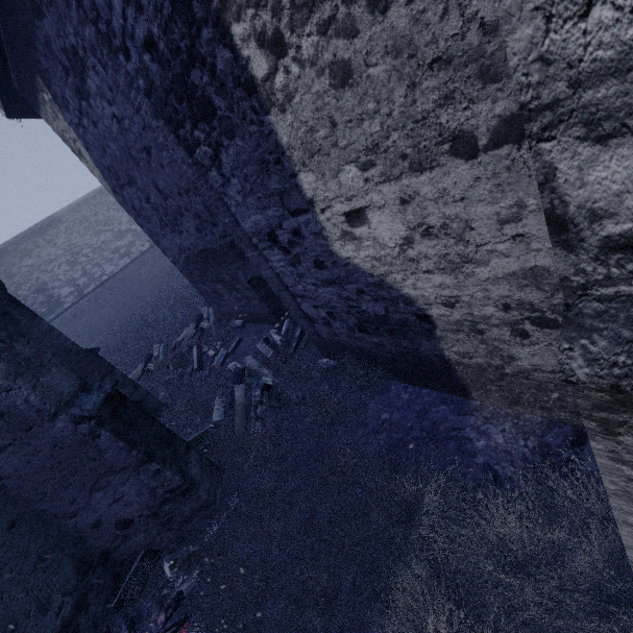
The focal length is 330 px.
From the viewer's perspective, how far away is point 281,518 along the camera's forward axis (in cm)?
333

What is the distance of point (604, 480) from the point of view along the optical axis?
1.29 m

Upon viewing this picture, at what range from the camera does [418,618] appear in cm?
245

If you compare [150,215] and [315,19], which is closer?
[315,19]

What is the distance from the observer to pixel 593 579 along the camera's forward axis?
1.96 metres

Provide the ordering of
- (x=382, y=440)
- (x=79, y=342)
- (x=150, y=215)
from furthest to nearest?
(x=79, y=342) > (x=150, y=215) > (x=382, y=440)

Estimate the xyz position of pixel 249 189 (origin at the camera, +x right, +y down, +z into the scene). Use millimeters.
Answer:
(-701, -1338, 3528)

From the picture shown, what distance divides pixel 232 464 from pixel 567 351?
4577 millimetres

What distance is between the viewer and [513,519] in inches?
93.4

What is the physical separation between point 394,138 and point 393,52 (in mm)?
440

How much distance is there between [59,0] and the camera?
3.30 m

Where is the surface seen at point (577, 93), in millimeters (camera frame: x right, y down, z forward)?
(525, -449, 671)

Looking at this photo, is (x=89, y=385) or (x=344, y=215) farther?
(x=89, y=385)

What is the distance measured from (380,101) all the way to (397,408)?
10.9ft

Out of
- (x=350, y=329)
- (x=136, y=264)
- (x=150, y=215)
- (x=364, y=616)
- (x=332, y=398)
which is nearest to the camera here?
(x=364, y=616)

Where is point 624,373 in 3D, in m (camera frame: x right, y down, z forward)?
(0.78, 0.15, 0.84)

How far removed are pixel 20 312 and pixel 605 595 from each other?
7878 millimetres

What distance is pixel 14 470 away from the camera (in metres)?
3.33

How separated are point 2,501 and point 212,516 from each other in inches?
84.0

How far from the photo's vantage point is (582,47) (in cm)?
63

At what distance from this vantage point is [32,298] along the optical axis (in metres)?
23.9

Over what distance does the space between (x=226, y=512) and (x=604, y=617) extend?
3.39 metres
